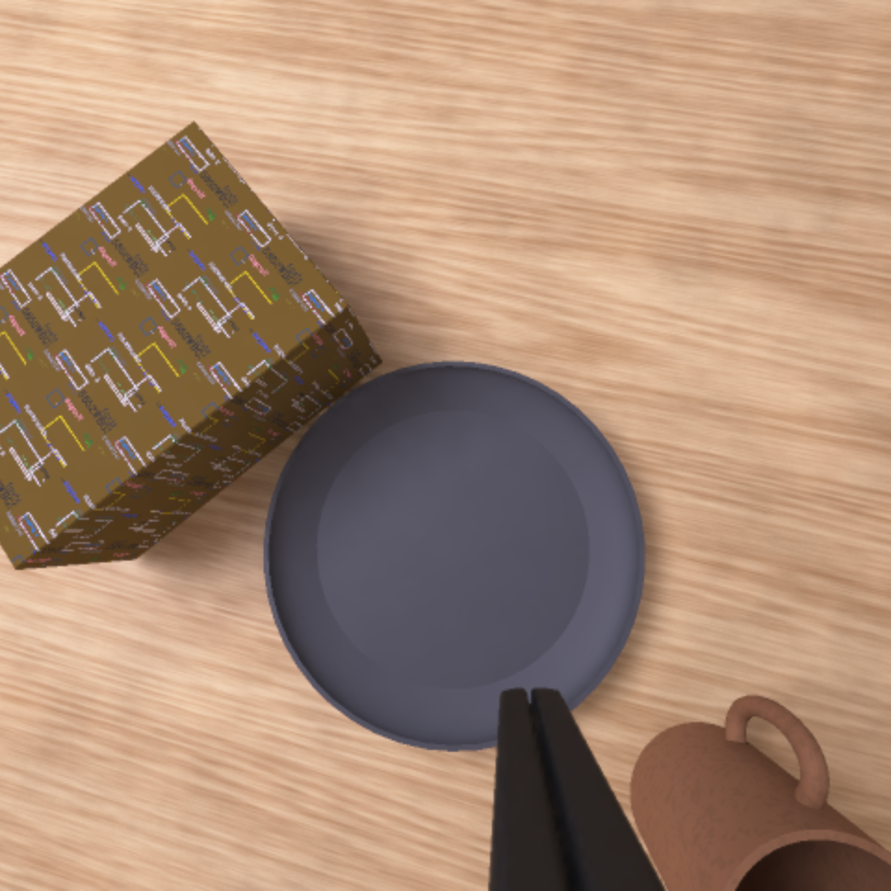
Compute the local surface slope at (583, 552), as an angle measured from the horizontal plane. 3°.
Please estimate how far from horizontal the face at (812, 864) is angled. 90°.
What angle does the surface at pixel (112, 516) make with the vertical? 0°.
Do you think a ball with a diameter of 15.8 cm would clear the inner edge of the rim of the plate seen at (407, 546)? Yes.
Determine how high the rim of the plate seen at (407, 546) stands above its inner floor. 1.6 cm.
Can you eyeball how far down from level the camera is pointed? 80°.
